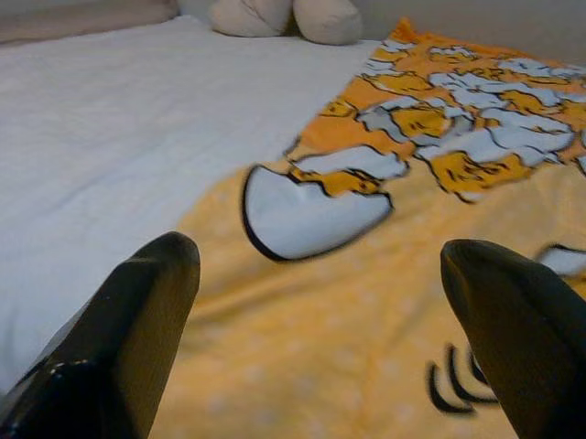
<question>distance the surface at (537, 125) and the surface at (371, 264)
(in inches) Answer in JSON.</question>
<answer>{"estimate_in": 18.0}</answer>
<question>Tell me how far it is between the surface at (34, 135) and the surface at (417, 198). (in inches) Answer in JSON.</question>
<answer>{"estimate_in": 19.0}</answer>
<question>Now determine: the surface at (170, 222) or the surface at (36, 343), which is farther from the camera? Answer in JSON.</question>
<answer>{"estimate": "surface at (170, 222)"}</answer>
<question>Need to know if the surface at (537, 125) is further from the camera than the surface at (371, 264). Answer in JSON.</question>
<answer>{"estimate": true}</answer>
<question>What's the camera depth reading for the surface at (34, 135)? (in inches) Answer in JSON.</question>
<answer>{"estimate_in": 19.1}</answer>
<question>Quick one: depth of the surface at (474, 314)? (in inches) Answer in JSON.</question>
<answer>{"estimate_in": 3.5}</answer>
